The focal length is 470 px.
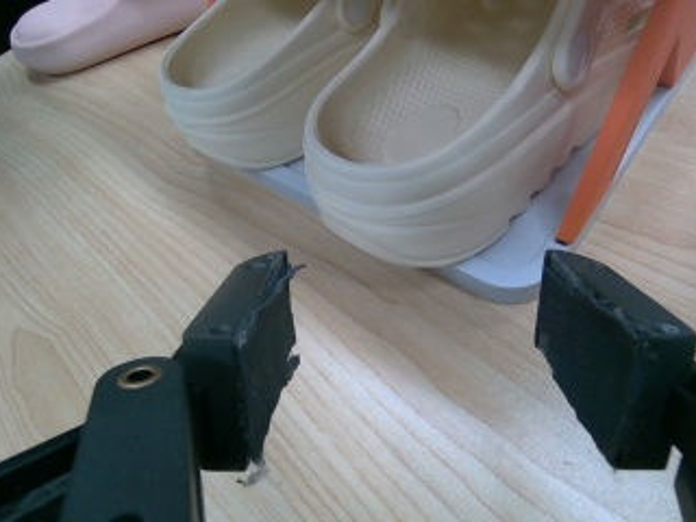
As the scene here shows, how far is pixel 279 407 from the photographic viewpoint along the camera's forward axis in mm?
189

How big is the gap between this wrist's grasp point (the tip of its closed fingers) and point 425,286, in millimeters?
93

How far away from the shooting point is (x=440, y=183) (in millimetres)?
158

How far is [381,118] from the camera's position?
202 mm

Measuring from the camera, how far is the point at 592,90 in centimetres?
18.3

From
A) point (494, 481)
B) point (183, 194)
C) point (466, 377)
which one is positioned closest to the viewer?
point (494, 481)

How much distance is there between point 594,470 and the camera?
0.485 feet

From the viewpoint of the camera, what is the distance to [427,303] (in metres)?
0.198

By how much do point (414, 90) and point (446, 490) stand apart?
16.1 centimetres

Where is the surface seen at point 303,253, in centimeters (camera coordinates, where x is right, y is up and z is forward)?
(-2.1, 0.4, 23.0)

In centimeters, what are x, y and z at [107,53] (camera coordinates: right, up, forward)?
(-19.1, 16.6, 38.8)

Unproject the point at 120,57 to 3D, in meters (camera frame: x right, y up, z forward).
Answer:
(-0.184, 0.166, 0.394)

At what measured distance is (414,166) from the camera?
15.5 cm

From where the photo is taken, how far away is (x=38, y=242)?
0.285 m

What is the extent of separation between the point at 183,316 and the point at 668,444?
202 millimetres

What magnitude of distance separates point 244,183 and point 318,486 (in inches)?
6.55

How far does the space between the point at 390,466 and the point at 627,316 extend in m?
0.118

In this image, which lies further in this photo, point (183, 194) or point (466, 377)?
point (183, 194)

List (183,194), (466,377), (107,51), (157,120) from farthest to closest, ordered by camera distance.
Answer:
(107,51)
(157,120)
(183,194)
(466,377)

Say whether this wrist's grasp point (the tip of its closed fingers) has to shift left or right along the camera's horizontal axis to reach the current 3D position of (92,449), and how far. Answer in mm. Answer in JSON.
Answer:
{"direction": "left", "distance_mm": 46}

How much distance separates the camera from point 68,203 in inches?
11.78

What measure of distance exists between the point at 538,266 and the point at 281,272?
0.406 feet

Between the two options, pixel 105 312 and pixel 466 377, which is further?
pixel 105 312

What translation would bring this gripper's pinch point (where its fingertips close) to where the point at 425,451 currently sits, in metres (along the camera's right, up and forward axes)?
(0.012, -0.061, 0.054)

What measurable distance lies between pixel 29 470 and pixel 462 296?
0.159m

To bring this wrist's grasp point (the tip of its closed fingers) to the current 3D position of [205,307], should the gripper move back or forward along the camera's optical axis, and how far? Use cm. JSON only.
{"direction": "back", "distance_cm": 3.2}

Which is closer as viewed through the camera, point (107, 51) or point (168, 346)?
point (168, 346)
